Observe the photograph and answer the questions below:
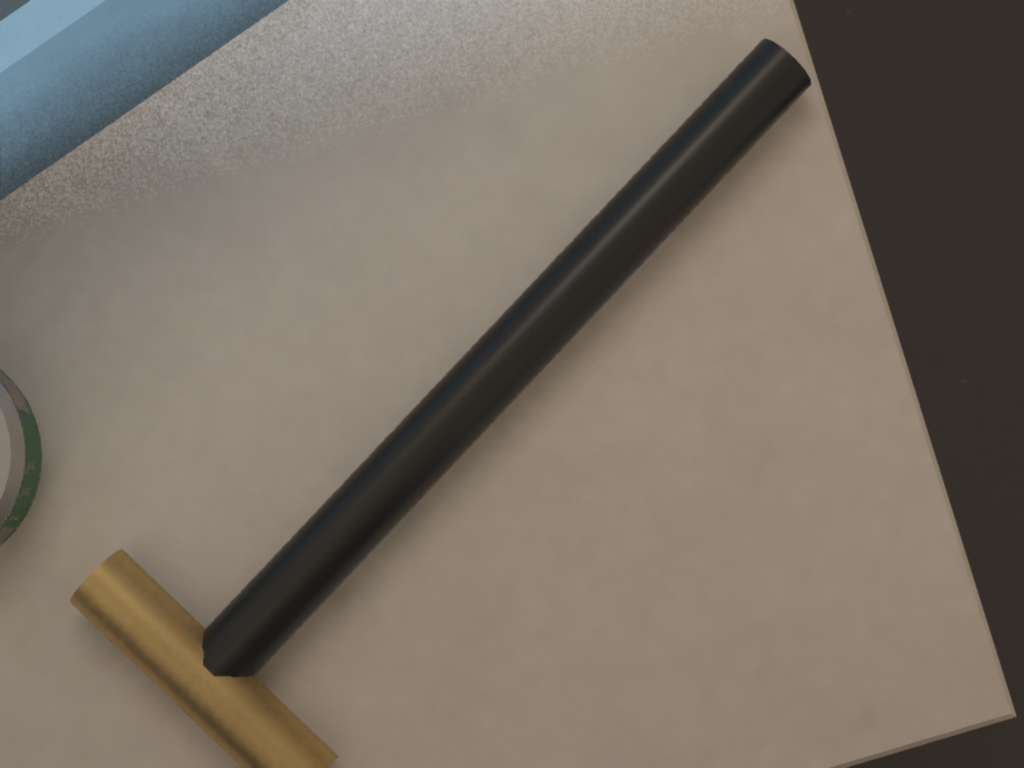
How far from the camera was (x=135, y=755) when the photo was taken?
30.14 inches

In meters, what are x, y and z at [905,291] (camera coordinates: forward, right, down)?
(1.402, 0.267, -0.063)

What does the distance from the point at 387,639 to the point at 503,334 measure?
0.400ft

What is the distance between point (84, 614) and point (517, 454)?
0.169 m

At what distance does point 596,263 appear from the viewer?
0.752 m

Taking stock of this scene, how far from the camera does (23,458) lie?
0.743m

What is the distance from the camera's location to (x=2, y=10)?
784mm

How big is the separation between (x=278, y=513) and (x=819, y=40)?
2.505 feet

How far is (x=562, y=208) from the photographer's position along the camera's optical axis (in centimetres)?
78.0

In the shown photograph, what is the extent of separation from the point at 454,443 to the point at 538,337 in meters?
0.049

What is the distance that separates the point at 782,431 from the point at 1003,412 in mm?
664

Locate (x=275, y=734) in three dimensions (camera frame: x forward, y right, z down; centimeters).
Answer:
(74.1, -8.5, 12.5)

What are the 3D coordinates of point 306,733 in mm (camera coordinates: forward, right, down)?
(747, -74, 126)

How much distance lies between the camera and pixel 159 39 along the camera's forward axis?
0.732 metres

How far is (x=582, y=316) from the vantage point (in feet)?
2.480

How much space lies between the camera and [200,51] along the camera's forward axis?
30.47 inches

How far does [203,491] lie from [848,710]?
0.829ft

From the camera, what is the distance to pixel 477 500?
772 mm
